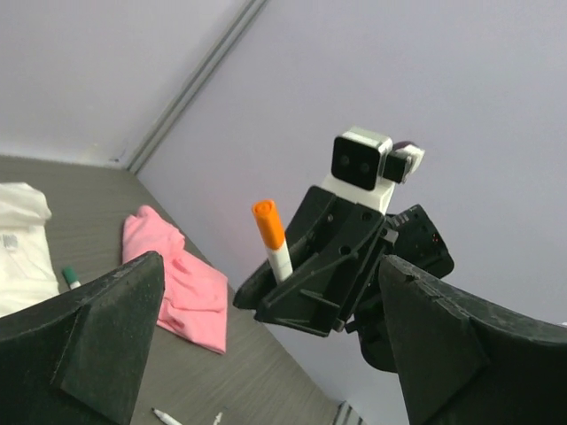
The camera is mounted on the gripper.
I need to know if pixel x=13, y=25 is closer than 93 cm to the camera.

Yes.

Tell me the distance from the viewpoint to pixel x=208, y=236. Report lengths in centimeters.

The camera is 87.1 cm from pixel x=208, y=236.

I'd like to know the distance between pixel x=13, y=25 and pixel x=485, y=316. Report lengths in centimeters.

Looks like 67.5 cm.

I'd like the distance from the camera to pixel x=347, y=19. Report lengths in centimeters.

The camera is 77.0 cm from pixel x=347, y=19.

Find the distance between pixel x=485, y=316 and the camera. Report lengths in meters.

I'd estimate 0.084 m.

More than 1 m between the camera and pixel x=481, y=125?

No.

